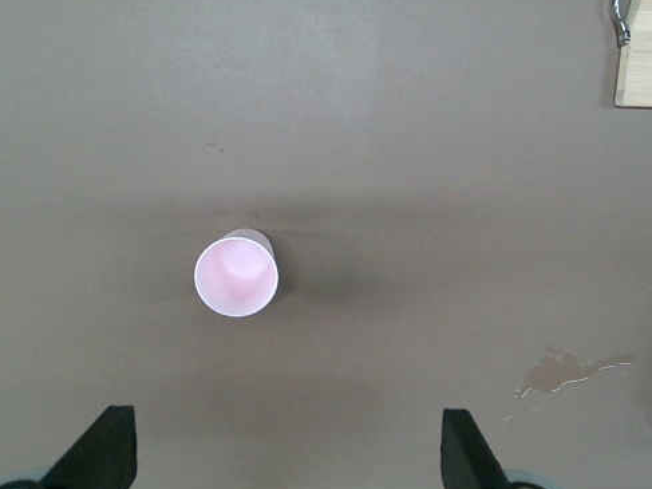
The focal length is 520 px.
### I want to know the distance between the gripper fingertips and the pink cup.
40 cm

